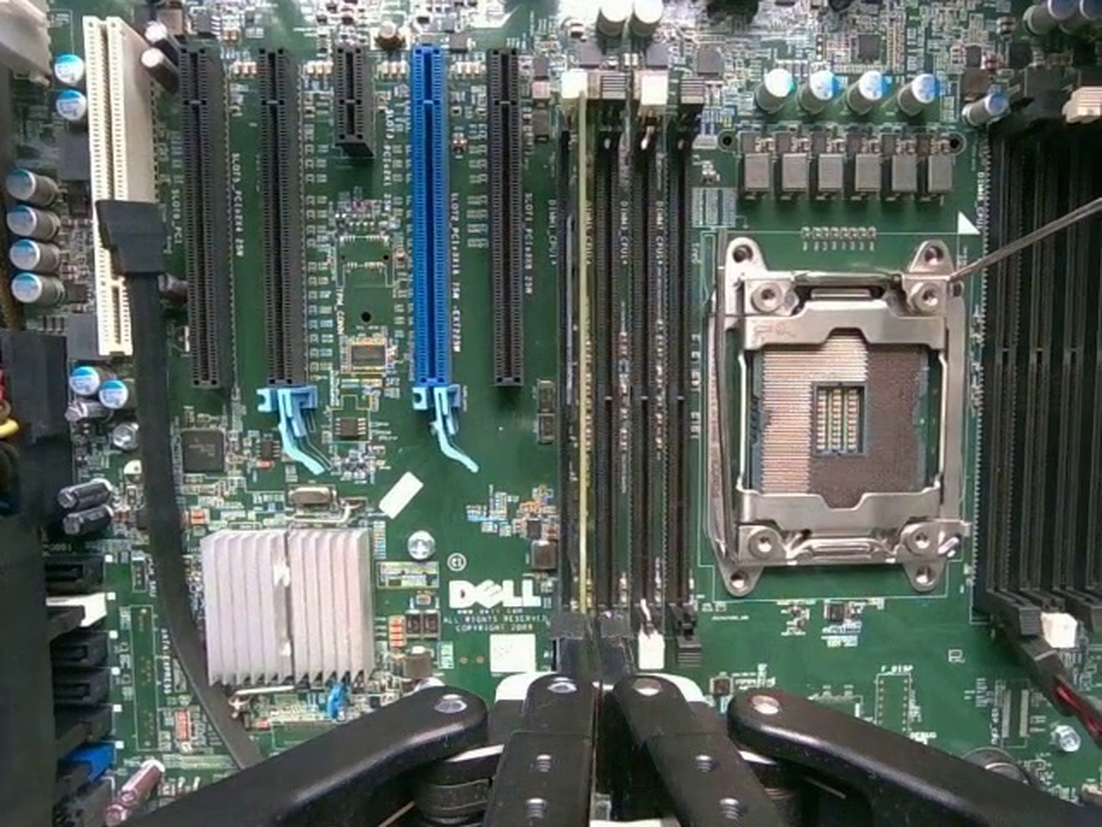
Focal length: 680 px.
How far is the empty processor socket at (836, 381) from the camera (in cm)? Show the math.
Actual span ~ 8.4 cm
Edges: (835, 273), (838, 564)
Span in pixels = sqrt((838 - 835)**2 + (564 - 273)**2) = 291 px
Depth = focal length * actual span / span in pixels = 680 * 8.4 / 291 = 19.6 cm
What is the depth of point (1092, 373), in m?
0.200
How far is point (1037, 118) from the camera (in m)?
0.180
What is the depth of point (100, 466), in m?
0.193
